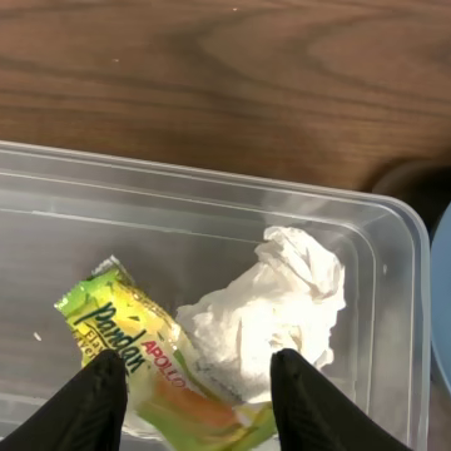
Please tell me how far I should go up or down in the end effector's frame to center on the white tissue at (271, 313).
Down by 0.058 m.
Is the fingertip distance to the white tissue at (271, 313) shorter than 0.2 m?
Yep.
